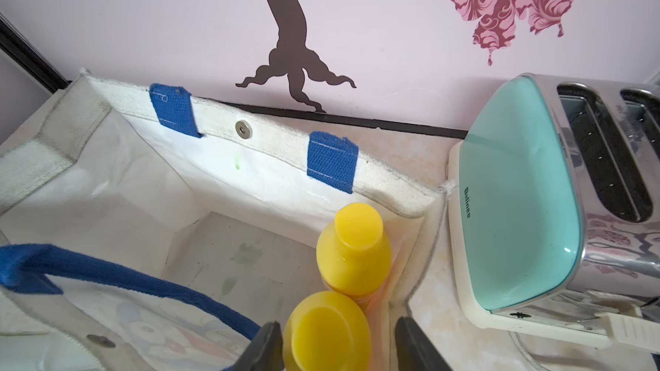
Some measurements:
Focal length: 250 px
<question>As pictured, are the gripper fingers to the right or the left of the toaster?</question>
<answer>left</answer>
<question>quick depth q: does the small shiny metal snap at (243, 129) need to go farther from the cam or closer to the cam to get to the white shopping bag at (168, 203)?</question>
<answer>farther</answer>
<question>In terms of the image's left and right, which way does the toaster go to reach the small shiny metal snap?</question>
<answer>left</answer>
<question>Which way do you shift the gripper sideways to narrow the gap between it and the white shopping bag at (168, 203)?</question>
<answer>left</answer>
<question>Is 6 centimetres forward too far, in the sense that the gripper's fingertips would go past the toaster? Answer yes or no.</question>
<answer>no</answer>
